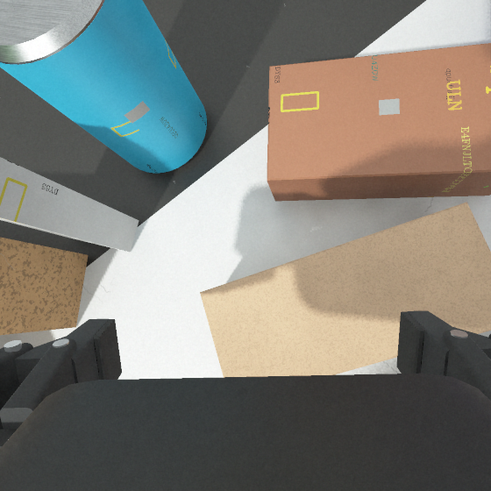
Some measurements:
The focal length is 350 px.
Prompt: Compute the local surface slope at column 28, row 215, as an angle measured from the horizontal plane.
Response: about 90 degrees

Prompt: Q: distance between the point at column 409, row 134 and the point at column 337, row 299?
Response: about 8.9 cm

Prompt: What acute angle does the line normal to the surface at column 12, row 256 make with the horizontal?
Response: about 0 degrees

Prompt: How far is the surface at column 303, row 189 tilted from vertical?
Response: about 0 degrees

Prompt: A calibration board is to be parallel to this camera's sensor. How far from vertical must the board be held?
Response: about 75 degrees

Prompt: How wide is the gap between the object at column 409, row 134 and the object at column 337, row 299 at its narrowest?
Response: about 1.3 cm

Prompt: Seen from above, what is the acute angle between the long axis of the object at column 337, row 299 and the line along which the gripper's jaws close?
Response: about 16 degrees

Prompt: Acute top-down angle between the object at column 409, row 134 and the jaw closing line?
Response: about 3 degrees

